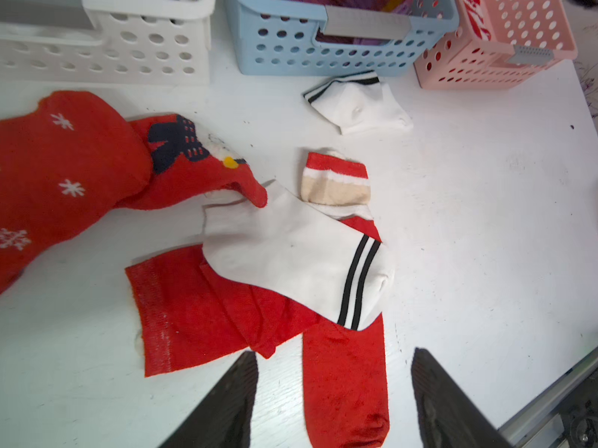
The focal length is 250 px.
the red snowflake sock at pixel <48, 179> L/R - Left.
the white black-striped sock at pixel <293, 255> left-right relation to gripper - Left.
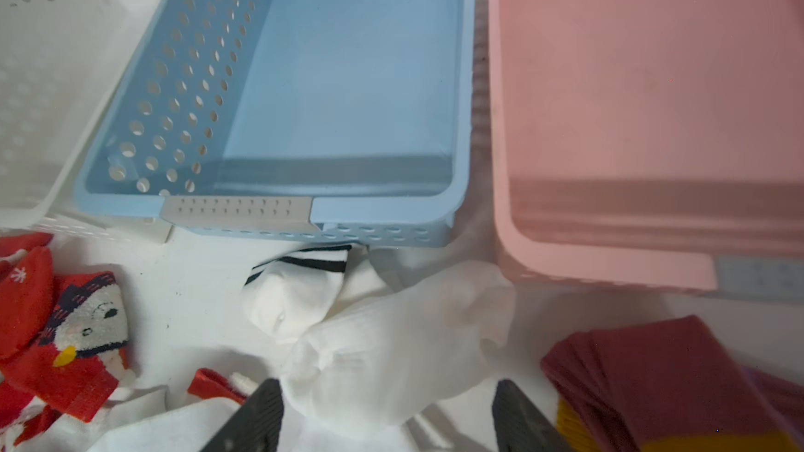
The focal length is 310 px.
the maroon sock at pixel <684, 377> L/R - Right.
